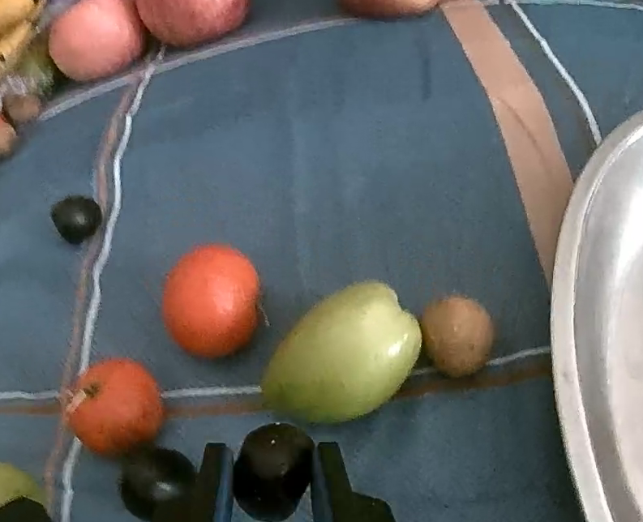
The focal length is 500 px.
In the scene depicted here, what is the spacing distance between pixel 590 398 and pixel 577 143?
0.118 m

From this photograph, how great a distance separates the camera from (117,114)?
0.287 metres

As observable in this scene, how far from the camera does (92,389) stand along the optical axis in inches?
6.22

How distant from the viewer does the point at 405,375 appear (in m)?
0.145

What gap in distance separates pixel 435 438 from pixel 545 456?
1.47 inches

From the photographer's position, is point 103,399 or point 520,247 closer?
point 103,399

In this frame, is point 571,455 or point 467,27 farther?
point 467,27

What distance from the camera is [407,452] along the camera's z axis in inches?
5.92

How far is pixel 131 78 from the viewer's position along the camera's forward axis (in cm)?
30.9

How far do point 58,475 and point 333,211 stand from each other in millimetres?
158

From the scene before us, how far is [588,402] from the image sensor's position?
12.4cm

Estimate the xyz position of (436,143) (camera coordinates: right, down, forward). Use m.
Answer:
(0.051, -0.052, 0.211)

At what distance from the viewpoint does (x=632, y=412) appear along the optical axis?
0.453 ft

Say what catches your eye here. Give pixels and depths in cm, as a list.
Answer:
- steel plate (617,260): 16.1 cm
- blue plaid tablecloth (349,163): 21.6 cm
- small dark plum (272,472): 10.8 cm

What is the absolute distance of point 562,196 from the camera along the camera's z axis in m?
0.185

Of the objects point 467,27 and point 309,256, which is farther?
point 467,27

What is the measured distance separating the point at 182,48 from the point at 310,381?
0.268 metres

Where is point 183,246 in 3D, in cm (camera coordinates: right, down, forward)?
(-6.1, -0.7, 21.5)
